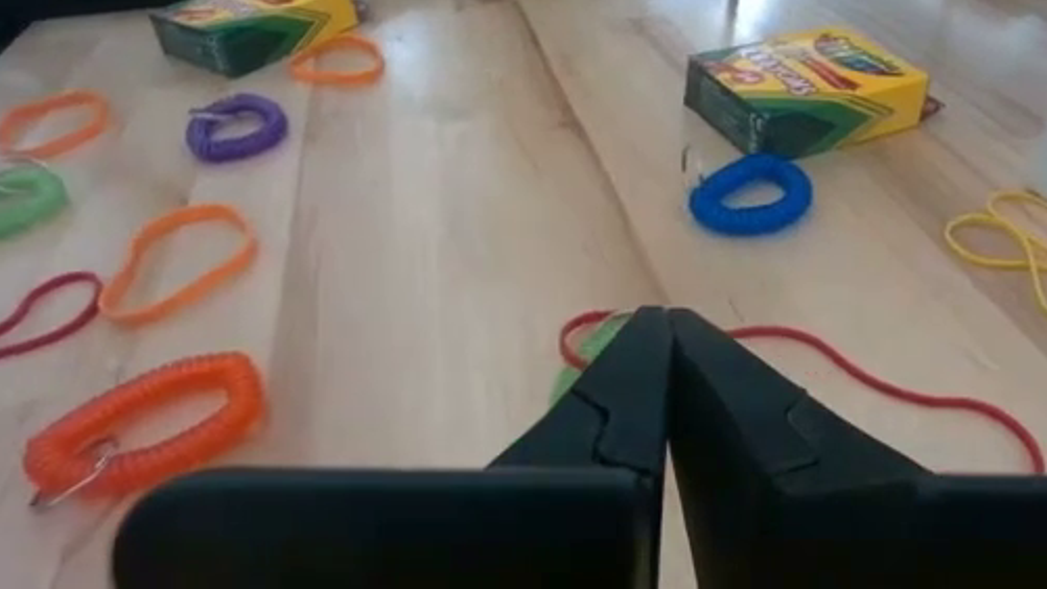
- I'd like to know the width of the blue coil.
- 5.1 cm
